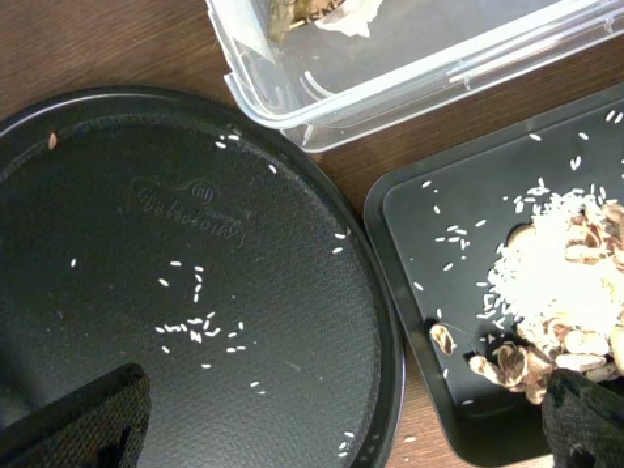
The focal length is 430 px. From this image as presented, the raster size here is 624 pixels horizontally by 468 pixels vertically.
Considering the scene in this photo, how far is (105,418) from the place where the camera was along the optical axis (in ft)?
0.268

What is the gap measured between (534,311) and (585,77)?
146 mm

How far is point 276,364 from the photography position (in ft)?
0.981

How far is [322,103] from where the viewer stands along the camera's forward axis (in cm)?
17.0

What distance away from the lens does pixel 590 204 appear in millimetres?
245

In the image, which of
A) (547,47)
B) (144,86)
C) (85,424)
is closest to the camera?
(85,424)

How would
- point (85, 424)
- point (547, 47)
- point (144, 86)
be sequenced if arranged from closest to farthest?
point (85, 424), point (547, 47), point (144, 86)

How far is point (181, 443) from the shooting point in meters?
0.324

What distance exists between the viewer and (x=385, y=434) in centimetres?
27.8

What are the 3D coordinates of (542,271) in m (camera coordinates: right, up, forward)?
(0.143, -0.023, 0.253)

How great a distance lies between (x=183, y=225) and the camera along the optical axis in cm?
29.9

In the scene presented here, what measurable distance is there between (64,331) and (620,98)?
40.9 centimetres

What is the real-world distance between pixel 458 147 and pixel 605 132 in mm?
86

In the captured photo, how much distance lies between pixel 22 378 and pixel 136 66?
25.4cm

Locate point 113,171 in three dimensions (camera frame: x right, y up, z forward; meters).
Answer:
(-0.137, 0.043, 0.304)

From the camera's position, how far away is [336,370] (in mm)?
291

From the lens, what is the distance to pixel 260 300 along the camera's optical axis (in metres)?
0.295

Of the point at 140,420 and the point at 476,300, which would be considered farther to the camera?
the point at 476,300

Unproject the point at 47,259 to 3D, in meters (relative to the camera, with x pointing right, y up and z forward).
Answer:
(-0.192, -0.019, 0.324)

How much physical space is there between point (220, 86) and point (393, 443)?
0.863 feet

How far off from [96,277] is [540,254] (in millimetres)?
305

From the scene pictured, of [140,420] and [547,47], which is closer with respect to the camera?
[140,420]

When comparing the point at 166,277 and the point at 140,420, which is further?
the point at 166,277
